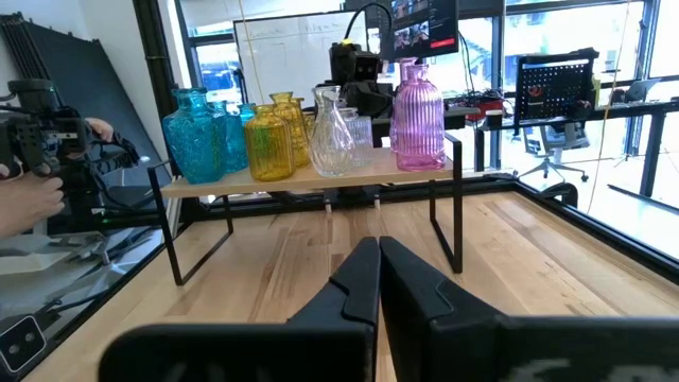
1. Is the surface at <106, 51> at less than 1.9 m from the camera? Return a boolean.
false
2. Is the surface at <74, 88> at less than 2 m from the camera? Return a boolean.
false
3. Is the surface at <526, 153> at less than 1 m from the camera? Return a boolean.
false
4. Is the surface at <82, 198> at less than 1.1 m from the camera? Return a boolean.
true
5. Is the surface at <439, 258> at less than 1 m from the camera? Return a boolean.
true
